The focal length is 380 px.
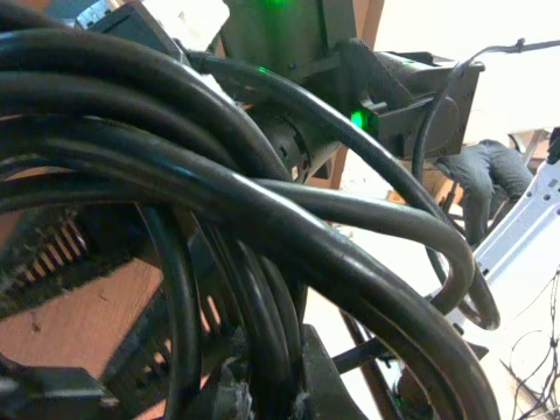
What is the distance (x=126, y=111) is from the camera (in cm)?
7.3

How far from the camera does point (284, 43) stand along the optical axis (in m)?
0.193

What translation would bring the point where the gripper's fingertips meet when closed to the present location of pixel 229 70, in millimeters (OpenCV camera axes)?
(-18, -84, 40)

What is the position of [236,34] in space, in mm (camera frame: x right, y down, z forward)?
(-22, -88, 190)

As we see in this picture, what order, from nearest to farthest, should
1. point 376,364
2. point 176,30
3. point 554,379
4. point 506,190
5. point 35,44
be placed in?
point 35,44 → point 176,30 → point 376,364 → point 554,379 → point 506,190

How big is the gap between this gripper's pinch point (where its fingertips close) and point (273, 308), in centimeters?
1.6

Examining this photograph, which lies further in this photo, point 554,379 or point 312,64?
point 554,379

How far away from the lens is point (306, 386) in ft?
0.220

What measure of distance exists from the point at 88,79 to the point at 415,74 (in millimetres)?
192

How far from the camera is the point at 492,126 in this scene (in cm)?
26.2

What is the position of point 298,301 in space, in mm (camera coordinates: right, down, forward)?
(4, 21, 88)

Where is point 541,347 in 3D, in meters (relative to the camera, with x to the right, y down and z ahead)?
(1.082, 0.566, 1.535)

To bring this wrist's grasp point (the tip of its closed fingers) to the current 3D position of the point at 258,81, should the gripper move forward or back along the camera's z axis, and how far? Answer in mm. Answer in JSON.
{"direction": "forward", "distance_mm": 38}

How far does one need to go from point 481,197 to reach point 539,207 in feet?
6.137

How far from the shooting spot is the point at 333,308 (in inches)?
25.39

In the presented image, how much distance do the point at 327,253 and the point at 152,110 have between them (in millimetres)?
44

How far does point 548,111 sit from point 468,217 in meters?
2.087

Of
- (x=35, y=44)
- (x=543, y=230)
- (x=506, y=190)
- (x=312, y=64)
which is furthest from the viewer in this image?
(x=506, y=190)

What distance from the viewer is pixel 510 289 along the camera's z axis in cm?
38.5

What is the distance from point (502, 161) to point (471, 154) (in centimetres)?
15.9

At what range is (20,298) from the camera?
0.165m

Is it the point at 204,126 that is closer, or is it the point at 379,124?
the point at 204,126

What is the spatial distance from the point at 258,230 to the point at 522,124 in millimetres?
279

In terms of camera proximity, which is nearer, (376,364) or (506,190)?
(376,364)

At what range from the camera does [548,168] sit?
36.6 centimetres

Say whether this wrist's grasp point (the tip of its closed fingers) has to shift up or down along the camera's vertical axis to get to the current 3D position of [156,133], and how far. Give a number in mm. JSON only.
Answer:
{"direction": "up", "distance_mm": 49}

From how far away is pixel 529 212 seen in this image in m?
0.370
